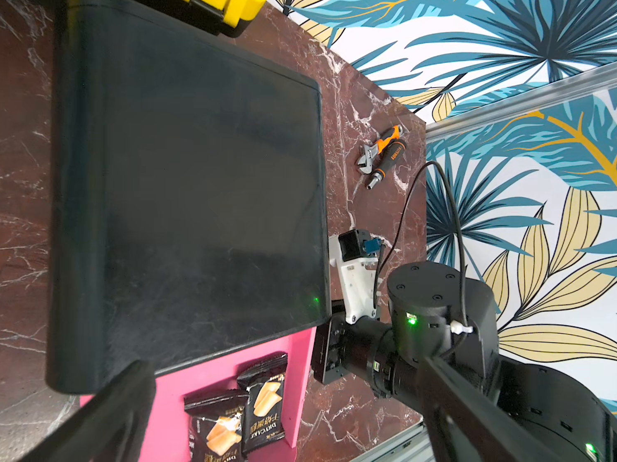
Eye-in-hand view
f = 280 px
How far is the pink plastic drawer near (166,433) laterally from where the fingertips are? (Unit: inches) 3.7 in left.
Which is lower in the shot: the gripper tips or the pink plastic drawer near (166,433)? The pink plastic drawer near (166,433).
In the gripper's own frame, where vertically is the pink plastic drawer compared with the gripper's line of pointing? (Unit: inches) 6.2 in down.
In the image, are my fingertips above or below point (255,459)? Above.
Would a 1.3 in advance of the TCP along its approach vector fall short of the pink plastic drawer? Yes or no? Yes.
